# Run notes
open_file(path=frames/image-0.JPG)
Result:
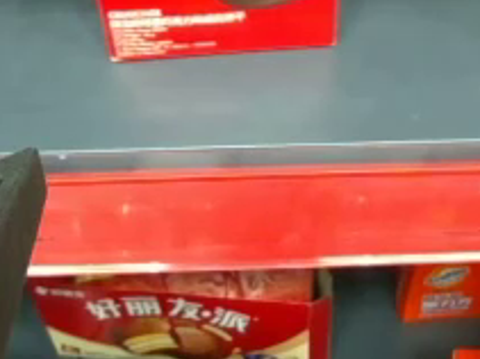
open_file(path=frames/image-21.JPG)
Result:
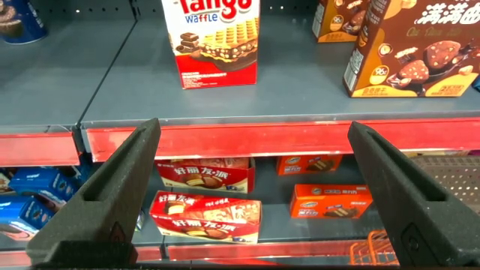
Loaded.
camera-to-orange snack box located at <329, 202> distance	22.1 inches.
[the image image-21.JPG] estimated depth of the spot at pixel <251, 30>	10.4 inches.
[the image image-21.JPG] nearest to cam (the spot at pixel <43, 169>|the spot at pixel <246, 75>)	The spot at pixel <246, 75>.
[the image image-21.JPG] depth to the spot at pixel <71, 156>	10.9 inches.
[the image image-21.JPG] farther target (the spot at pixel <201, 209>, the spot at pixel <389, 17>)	The spot at pixel <201, 209>.
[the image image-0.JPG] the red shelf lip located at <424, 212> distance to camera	10.9 inches.
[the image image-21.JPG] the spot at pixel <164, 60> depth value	14.1 inches.
